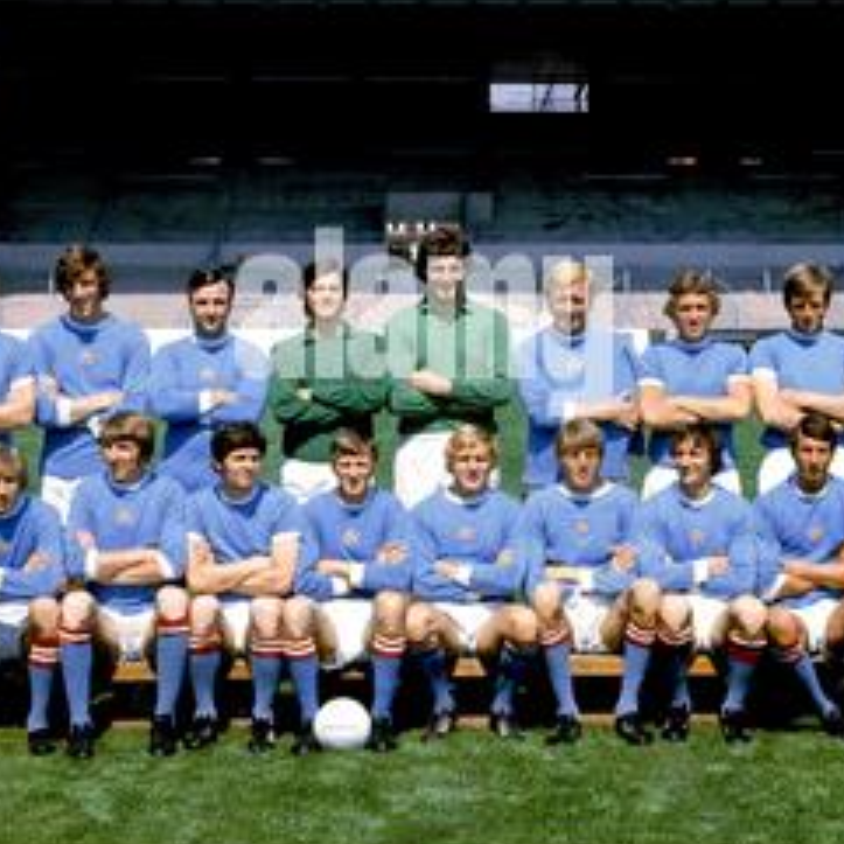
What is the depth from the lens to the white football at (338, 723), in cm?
546.5
